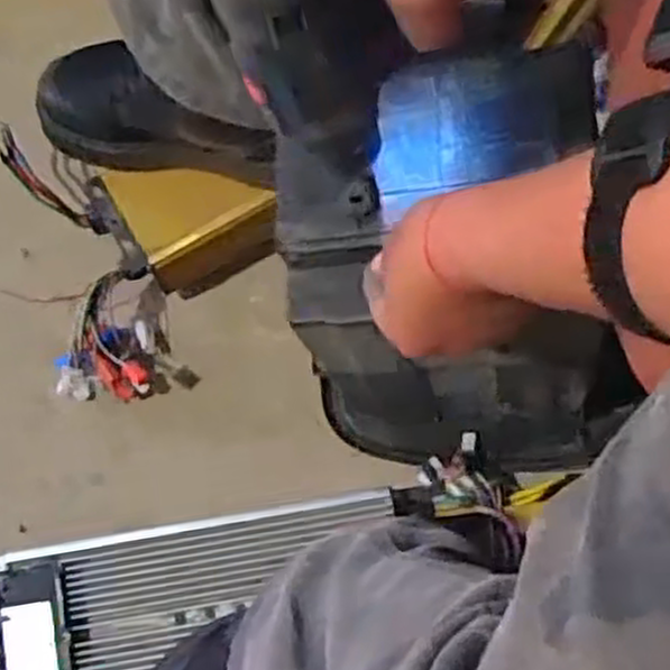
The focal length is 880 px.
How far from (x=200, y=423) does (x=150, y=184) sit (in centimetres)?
21.6

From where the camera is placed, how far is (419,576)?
0.391 meters

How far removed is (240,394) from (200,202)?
0.175 metres

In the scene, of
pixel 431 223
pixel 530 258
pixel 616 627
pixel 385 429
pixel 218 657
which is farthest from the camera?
pixel 385 429

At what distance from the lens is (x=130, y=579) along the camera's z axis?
0.693m

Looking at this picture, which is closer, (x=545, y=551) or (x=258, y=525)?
(x=545, y=551)

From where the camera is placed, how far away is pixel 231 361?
80.6 cm

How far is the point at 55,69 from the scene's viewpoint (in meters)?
0.752

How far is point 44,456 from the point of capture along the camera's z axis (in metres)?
0.753

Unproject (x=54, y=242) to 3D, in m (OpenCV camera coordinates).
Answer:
(-0.273, -0.089, 0.846)

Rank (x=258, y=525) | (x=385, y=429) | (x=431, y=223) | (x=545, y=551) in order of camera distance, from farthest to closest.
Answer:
(x=385, y=429) → (x=258, y=525) → (x=431, y=223) → (x=545, y=551)

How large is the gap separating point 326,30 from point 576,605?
0.225 m

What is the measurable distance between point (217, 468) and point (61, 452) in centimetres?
13.8

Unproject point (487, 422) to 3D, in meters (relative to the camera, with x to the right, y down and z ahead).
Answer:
(0.133, 0.077, 0.777)

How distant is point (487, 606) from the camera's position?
0.296 metres

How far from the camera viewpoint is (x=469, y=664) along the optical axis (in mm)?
264

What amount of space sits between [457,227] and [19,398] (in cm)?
52.3

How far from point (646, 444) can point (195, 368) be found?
58.3 centimetres

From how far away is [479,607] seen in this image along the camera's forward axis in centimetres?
29.5

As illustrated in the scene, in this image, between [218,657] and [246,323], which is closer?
[218,657]

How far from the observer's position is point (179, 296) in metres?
0.816

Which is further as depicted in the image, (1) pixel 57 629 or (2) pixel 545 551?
(1) pixel 57 629

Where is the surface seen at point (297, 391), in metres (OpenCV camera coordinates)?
(-0.034, 0.051, 0.801)
